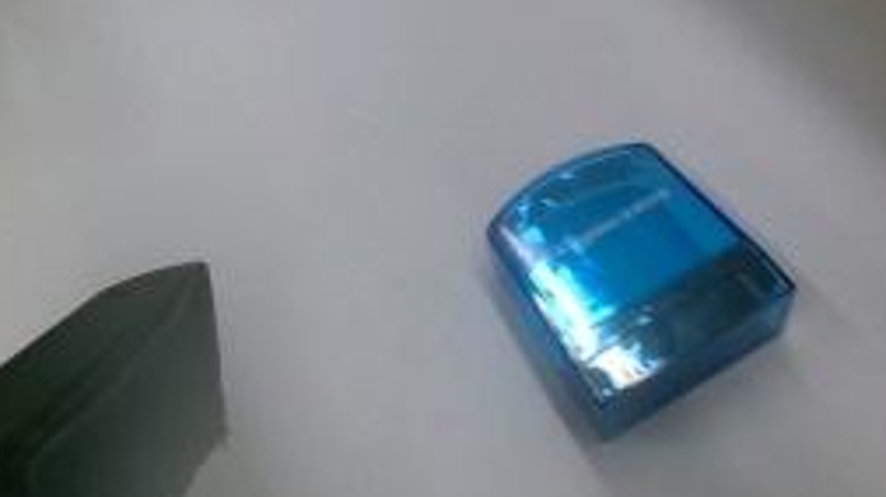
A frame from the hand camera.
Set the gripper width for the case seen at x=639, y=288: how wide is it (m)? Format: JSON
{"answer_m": 0.050}
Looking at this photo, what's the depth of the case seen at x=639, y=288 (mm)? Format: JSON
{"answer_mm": 165}
